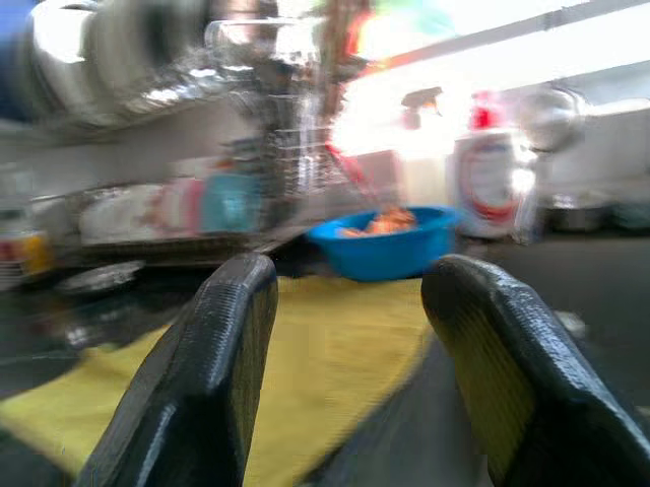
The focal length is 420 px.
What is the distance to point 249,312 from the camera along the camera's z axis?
71mm

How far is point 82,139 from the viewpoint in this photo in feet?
2.563

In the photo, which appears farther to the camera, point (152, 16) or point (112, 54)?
point (112, 54)

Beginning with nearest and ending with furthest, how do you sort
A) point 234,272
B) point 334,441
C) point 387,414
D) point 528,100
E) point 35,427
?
point 234,272 → point 334,441 → point 387,414 → point 35,427 → point 528,100

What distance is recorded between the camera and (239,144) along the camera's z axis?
20.41 inches

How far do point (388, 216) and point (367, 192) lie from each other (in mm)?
108

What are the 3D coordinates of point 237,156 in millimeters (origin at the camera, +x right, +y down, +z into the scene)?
(-120, -108, 524)

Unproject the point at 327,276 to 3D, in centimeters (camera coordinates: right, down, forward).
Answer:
(-0.3, 4.2, 48.0)

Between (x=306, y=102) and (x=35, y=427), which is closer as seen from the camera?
(x=35, y=427)

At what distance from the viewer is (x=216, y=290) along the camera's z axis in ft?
0.237

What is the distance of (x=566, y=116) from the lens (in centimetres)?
48.9

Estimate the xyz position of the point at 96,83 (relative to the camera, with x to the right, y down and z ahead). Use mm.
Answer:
(-353, -237, 612)

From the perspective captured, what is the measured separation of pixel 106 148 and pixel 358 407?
841 millimetres

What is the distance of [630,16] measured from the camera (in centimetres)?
47.4

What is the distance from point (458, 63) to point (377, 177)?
0.623 feet

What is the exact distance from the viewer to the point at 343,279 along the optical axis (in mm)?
451

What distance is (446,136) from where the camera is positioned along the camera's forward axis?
52.8 cm

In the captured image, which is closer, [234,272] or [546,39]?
[234,272]

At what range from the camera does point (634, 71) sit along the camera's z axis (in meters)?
0.487

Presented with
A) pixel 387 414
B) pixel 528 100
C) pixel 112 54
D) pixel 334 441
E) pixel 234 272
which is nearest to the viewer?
pixel 234 272

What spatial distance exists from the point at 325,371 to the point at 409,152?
37.5 centimetres

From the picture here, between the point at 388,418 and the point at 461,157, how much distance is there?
0.371 metres

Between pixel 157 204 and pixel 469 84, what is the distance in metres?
0.482
